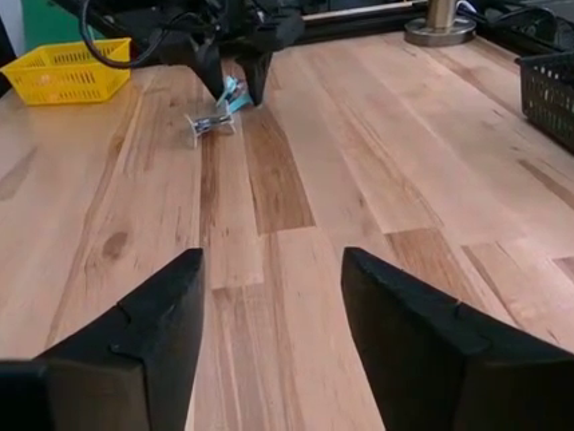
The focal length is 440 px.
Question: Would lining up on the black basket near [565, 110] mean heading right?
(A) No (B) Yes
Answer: (B) Yes

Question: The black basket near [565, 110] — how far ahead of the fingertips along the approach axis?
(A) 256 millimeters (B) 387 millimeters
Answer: (A) 256 millimeters

